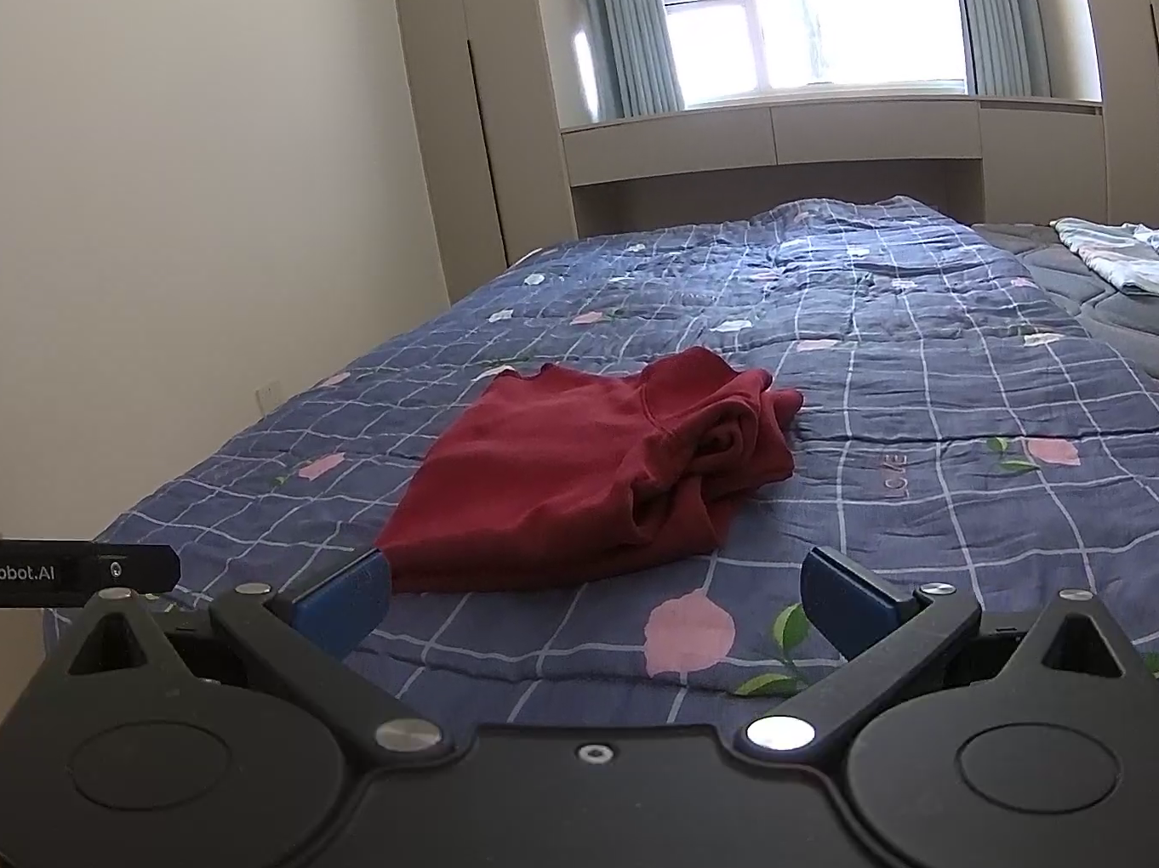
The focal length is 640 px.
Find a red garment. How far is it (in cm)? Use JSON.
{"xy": [567, 474], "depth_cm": 38.2}
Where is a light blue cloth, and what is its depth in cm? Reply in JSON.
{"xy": [1129, 263], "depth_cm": 78.5}
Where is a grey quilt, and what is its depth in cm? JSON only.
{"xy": [978, 444], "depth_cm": 38.7}
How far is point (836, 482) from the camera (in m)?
0.386
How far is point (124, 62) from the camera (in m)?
1.009
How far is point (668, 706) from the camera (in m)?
0.238
